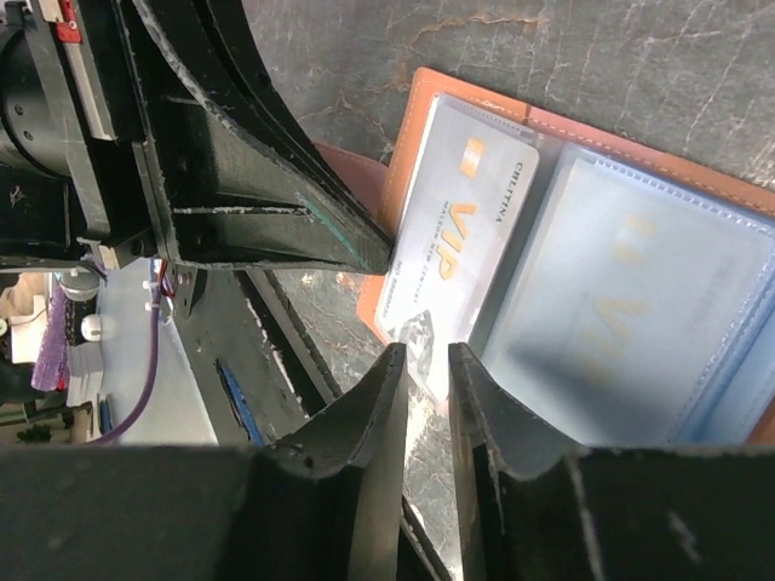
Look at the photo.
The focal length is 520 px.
In the photo, the pale VIP card at [475, 168] is found to the right of the gripper.
Looking down the gripper's axis, the fingertips are behind the pale VIP card at [475, 168] by 5.0 centimetres.
